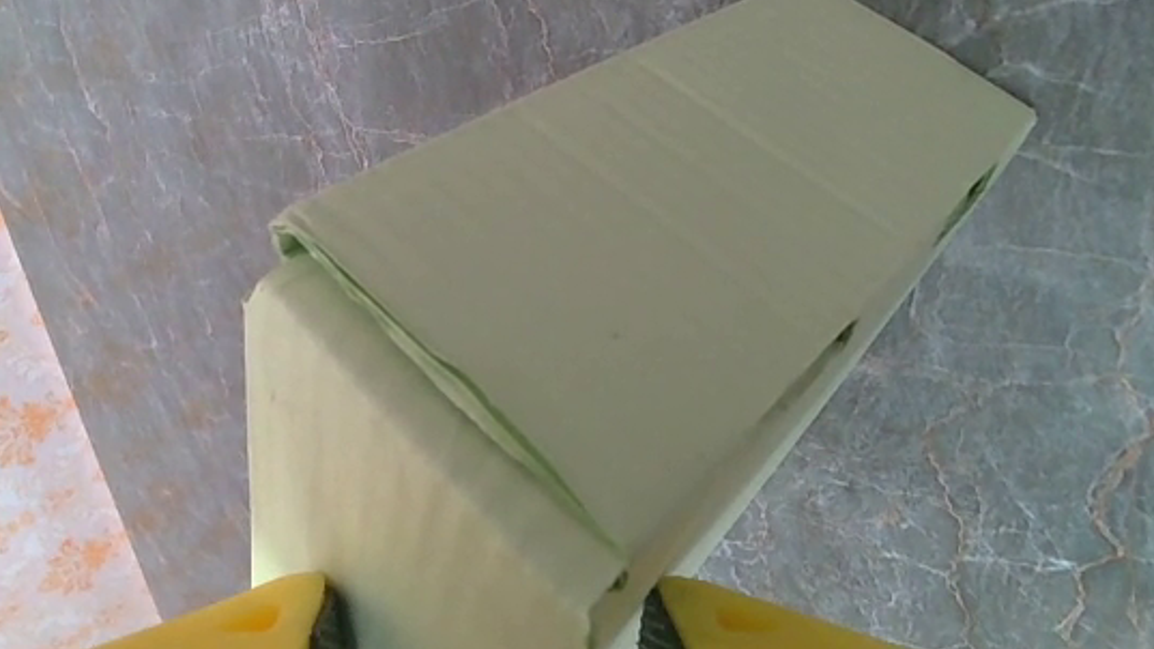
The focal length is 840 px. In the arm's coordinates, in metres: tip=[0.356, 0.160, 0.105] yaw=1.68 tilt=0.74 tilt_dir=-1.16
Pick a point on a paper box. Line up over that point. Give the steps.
Paper box: at (542, 342)
Spot straight below the gripper: (504, 614)
Error right in the picture ≈ 0.001 m
Error up in the picture ≈ 0.038 m
Picture right, in the arm's axes = (cos(yaw), sin(yaw)) = (cos(1.68), sin(1.68)) = (-0.109, 0.994)
Picture up, in the arm's axes = (-sin(yaw), cos(yaw)) = (-0.994, -0.109)
Move = error right × picture right + error up × picture up = 0.001 × (-0.109, 0.994) + 0.038 × (-0.994, -0.109) = (-0.038, -0.003) m
Goal = tip + move = (0.356, 0.160) + (-0.038, -0.003) = (0.318, 0.157) m
Distance to move = √((-0.038)² + (-0.003)²) = 0.038 m
Already lined up (within 0.02 m)? 0.038 ≥ 0.02, so no
